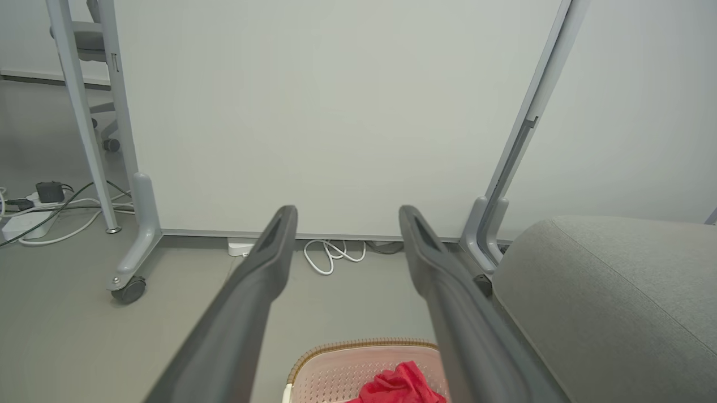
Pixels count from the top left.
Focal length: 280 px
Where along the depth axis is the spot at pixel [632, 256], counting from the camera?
0.459 m
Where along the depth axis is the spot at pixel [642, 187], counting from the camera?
0.957 m
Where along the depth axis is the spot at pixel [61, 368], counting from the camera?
0.477 m
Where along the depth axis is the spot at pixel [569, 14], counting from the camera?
0.645 m
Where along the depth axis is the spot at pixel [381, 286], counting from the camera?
0.800 m
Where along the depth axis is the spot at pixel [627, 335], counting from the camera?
0.391 m
